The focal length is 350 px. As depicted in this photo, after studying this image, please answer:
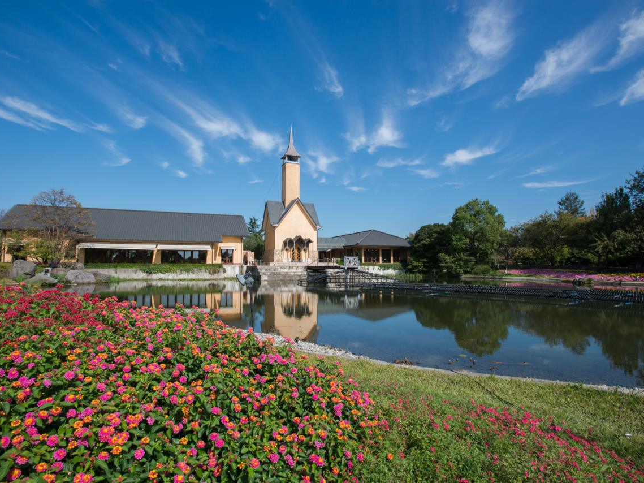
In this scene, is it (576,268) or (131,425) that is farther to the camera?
(576,268)

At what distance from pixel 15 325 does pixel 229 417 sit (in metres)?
2.34

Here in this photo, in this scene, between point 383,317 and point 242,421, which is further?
point 383,317

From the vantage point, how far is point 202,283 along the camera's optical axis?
86.4 ft

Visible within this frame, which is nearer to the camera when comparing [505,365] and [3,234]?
[505,365]

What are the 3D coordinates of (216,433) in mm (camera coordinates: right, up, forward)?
(-664, -1207, 2180)

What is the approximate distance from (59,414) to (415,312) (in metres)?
12.6

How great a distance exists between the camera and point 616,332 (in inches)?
379

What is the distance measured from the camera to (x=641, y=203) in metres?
30.4

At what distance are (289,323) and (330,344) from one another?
300 centimetres

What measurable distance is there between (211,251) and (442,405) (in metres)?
31.4

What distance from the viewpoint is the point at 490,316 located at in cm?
1226

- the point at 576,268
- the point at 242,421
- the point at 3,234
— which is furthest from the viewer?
the point at 576,268

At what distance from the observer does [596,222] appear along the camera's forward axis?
31726 mm

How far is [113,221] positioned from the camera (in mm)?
32152

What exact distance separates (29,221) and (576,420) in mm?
34757

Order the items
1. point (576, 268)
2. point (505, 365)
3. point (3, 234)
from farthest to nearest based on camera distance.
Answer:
point (576, 268)
point (3, 234)
point (505, 365)

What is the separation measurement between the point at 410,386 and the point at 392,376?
1.89 feet

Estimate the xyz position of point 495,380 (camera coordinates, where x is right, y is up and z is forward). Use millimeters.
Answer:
(2695, -2166, 5316)

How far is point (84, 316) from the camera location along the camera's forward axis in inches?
150

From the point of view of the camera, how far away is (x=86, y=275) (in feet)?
75.4

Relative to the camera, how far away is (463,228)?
100ft

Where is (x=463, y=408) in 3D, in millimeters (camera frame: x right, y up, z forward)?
(1571, -1852, 3811)
